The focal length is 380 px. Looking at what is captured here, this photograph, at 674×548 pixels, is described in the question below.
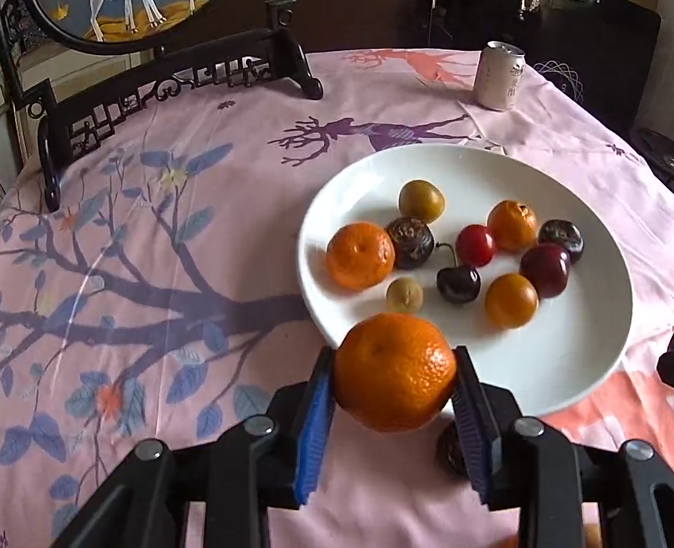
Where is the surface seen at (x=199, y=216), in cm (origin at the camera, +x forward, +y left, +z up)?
(32.3, 12.6, 5.1)

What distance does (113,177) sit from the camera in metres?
0.37

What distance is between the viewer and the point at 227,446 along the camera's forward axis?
0.232 ft

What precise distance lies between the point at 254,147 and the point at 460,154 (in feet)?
0.71

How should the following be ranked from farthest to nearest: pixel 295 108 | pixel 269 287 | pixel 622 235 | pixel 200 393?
1. pixel 295 108
2. pixel 622 235
3. pixel 269 287
4. pixel 200 393

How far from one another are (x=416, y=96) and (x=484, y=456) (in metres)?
0.49

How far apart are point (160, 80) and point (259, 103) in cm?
14.2

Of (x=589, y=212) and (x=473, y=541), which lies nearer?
(x=473, y=541)

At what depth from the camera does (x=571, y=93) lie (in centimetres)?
105.7

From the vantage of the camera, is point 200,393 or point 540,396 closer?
point 540,396

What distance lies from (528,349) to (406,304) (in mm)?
91

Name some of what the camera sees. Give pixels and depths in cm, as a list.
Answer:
- orange mandarin (396, 370): 10.4 cm

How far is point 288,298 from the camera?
26.4 cm

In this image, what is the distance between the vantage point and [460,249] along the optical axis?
262mm

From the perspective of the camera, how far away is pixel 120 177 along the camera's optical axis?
37.1cm

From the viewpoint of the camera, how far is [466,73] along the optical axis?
0.53m

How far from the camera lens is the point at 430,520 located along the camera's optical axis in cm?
17.2

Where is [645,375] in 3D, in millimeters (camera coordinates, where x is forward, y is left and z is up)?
(206, -229, -82)
